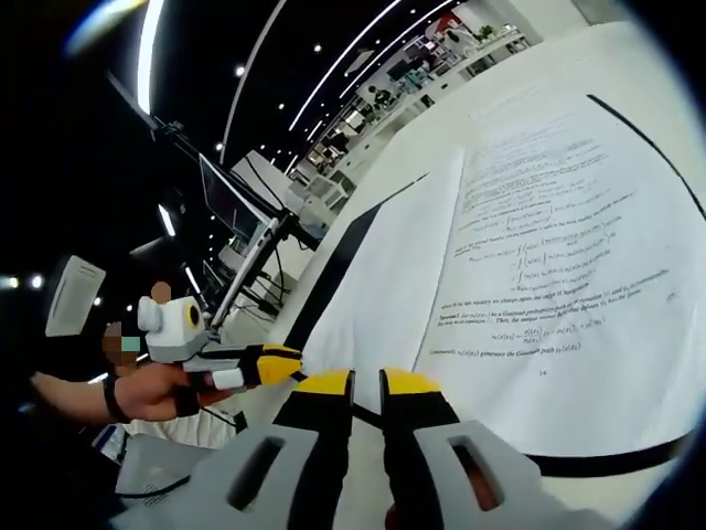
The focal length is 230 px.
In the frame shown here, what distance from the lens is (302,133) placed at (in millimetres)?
4716

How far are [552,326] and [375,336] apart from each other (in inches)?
5.15

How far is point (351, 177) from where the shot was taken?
2.764m

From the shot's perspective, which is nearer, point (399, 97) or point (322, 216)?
point (322, 216)

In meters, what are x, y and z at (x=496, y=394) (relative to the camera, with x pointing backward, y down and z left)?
(-0.078, 0.054, -0.058)

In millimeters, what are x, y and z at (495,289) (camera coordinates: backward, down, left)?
(-114, 11, -74)

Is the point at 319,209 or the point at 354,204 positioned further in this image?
the point at 319,209

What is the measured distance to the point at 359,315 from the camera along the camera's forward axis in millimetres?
224

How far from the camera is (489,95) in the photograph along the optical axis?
0.342 meters

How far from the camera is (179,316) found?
18.8 cm

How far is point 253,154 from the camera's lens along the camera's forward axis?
4.162m

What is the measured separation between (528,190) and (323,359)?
237 mm

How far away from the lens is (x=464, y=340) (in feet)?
0.366

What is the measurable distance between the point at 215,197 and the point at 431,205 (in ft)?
1.901

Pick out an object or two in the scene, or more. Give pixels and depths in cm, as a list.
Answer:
- printed page [552,254]: 9.2 cm

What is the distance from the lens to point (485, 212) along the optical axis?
0.157 meters

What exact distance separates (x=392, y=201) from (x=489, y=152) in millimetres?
186

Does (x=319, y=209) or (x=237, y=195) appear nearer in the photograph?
(x=237, y=195)
